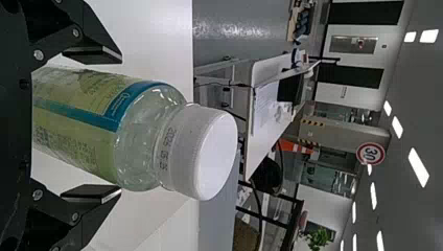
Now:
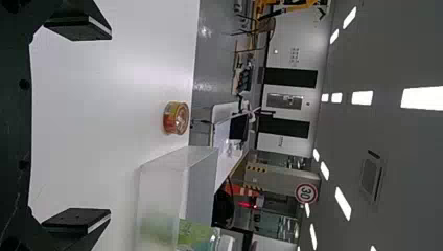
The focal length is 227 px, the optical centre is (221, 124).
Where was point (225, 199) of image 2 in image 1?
[274, 166]
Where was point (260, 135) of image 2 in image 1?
[319, 85]
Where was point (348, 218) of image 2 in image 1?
[423, 185]
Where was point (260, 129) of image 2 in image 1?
[320, 79]
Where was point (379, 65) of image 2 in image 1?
out of view
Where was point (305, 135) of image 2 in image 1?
[376, 85]
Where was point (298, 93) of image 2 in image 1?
[372, 33]
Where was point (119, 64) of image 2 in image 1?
out of view
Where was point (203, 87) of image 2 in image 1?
[250, 33]
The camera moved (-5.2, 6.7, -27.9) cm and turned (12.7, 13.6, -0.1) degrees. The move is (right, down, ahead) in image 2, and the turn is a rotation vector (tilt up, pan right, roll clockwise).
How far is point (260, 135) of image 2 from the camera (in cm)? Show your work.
Match in image 1: (319, 85)
Lens distortion: small
Without the rotation = (319, 85) rotated by (-12.7, -13.6, 0.1) degrees = (259, 137)
Parallax in y = 137 - 135 = 2 px, too small to triangulate
Depth ~ 887.1 cm
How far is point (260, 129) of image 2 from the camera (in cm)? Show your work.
Match in image 1: (320, 79)
Lens distortion: small
Without the rotation = (320, 79) rotated by (-12.7, -13.6, 0.1) degrees = (260, 132)
Parallax in y = 132 - 129 = 3 px, too small to triangulate
Depth ~ 883.1 cm
